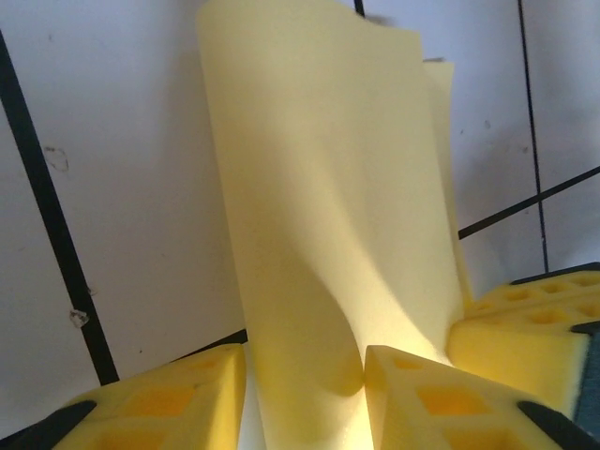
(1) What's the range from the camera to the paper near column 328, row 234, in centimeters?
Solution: 10.9 cm
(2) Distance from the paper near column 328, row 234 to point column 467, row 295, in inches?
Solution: 3.2 in
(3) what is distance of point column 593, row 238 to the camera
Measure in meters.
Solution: 0.219 m
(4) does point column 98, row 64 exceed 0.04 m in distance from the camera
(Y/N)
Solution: Y
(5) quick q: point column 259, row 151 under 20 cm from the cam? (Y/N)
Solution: Y
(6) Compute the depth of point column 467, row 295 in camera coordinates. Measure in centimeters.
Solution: 15.4 cm
